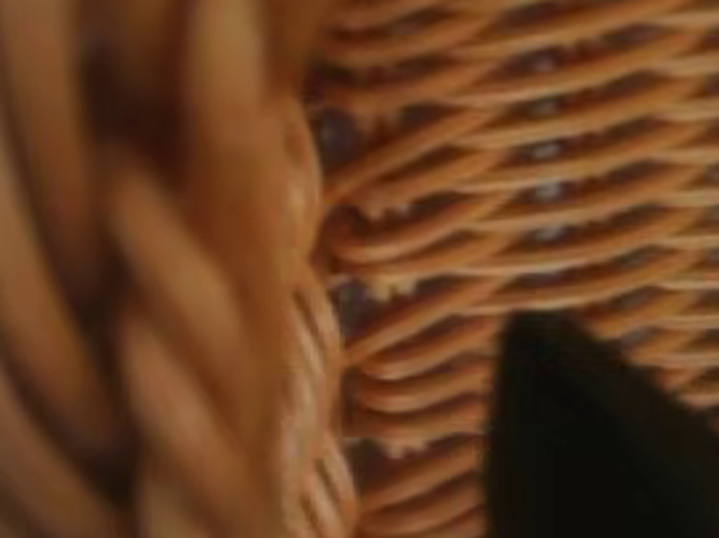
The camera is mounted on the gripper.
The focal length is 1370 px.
How much distance separates the camera from the point at (378, 303) (mm)? Return JSON.
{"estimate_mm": 153}

If I'm looking through this camera, how far away is the point at (595, 54) (mm)? Return JSON.
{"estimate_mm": 146}

Say how far the point at (630, 215) is from the point at (675, 465). I need it in mm. Return JSON.
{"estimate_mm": 65}

Give the depth of the point at (574, 496) relative to the camera. I need it in mm. Return JSON.
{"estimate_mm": 108}

What's the camera depth reading for the point at (675, 465) (mm)? Return JSON.
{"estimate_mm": 95}

